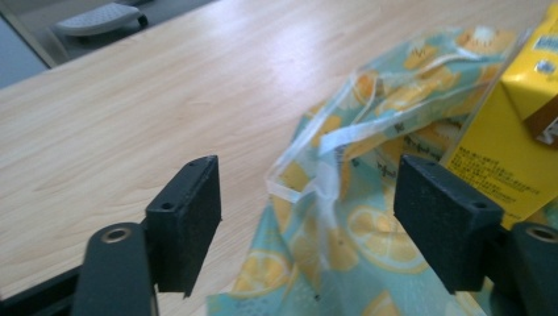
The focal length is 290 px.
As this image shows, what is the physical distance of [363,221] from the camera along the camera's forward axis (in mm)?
183

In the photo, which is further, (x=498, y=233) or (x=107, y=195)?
(x=107, y=195)

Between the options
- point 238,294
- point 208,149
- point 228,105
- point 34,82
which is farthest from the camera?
point 34,82

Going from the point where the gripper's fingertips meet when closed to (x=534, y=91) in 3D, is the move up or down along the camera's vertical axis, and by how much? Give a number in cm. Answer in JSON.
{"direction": "up", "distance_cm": 3.0}

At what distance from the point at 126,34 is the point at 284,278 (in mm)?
1776

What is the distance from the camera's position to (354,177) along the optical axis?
200 millimetres

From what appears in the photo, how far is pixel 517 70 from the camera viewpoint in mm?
100

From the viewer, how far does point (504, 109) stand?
0.105m

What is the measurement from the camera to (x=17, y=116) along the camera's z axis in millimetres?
291

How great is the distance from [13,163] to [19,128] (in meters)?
0.050

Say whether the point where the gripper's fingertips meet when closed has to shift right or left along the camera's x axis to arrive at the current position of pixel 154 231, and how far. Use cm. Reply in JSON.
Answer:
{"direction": "left", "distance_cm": 3.9}

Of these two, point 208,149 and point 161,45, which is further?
point 161,45

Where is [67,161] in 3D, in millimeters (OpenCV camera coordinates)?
(-183, 3, 246)

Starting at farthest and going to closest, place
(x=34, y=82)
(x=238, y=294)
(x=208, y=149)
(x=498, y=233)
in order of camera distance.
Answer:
(x=34, y=82)
(x=208, y=149)
(x=238, y=294)
(x=498, y=233)

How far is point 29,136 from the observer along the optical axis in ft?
0.888

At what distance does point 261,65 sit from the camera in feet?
0.982

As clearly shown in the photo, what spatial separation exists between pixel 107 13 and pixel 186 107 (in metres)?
1.643

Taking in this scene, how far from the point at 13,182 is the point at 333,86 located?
0.288 metres

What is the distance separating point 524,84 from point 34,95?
1.357 feet

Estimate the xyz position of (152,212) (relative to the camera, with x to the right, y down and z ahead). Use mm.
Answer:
(-30, 13, 67)

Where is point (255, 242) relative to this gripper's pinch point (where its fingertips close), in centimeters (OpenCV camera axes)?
(-2.4, 4.6, 6.7)

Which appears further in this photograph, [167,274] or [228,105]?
[228,105]

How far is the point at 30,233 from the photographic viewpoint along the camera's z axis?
20.6 centimetres

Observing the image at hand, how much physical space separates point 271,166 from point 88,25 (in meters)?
1.726

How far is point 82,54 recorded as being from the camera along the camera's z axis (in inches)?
58.01

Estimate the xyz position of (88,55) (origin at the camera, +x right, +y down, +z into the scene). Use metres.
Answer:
(-0.235, -0.126, 0.349)

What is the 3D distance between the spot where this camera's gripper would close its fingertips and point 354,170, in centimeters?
9.9
